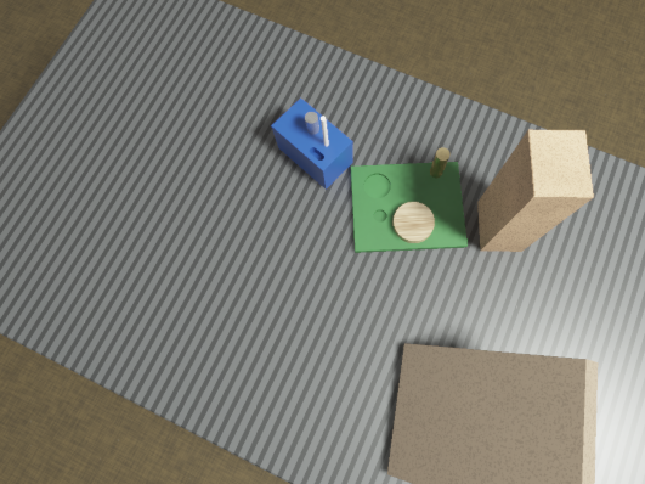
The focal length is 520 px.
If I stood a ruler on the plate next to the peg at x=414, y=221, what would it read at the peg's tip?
1.3 centimetres

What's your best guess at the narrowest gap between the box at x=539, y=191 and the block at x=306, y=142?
17.9 centimetres

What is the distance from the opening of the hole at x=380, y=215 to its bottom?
0.6 centimetres

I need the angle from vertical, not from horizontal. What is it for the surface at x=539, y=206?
0°

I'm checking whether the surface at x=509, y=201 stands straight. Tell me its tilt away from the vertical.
0°

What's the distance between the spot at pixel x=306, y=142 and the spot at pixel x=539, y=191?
30.1 centimetres

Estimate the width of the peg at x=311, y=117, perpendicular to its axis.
1.6 centimetres

